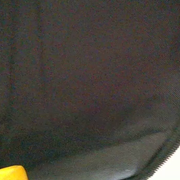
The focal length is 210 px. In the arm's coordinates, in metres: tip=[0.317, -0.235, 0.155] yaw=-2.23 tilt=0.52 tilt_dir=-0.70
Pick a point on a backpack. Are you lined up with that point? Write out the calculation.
Backpack: at (79, 79)
Spot straight below the gripper: (117, 145)
Error right in the picture: about -0.035 m
Error up in the picture: about 0.059 m
Picture right, in the arm's axes = (cos(yaw), sin(yaw)) = (cos(-2.23), sin(-2.23)) = (-0.612, -0.790)
Picture up, in the arm's axes = (-sin(yaw), cos(yaw)) = (0.790, -0.612)
Move = error right * picture right + error up * picture up = -0.035 * (-0.612, -0.790) + 0.059 * (0.790, -0.612) = (0.068, -0.008) m
Target = tip + move = (0.317, -0.235) + (0.068, -0.008) = (0.385, -0.243) m
Length of the move = sqrt(0.068^2 + (-0.008)^2) = 0.068 m
Lined up (within 0.02 m)? 0.068 >= 0.02, so no
